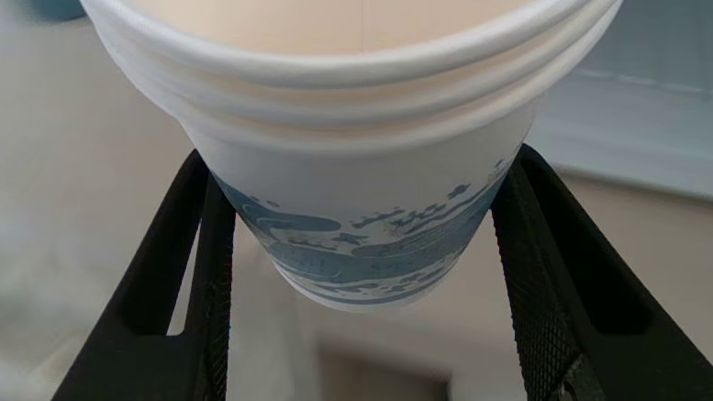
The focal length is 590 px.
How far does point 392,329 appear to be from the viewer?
0.410 metres

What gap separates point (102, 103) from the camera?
0.508m

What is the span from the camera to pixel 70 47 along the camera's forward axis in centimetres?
56.0

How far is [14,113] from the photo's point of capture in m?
0.504

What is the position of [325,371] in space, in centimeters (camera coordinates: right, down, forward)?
(-3.4, 17.1, 60.3)

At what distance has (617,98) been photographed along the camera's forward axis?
0.417 m

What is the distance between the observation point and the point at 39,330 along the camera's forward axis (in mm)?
897

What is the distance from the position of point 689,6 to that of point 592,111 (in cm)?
14.8

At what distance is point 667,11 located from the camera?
47.1 centimetres

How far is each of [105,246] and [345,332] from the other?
0.192 m

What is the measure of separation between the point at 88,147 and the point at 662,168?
1.399ft

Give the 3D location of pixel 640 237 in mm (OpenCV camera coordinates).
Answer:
(186, 24, 408)

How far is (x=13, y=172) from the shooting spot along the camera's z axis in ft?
1.509

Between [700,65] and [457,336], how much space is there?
257mm

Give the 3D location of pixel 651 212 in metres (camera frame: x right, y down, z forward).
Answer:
(0.198, 0.008, 0.420)

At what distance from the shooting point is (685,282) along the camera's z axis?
39.0cm

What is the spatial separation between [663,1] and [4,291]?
0.922 meters

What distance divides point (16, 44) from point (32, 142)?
0.155 m
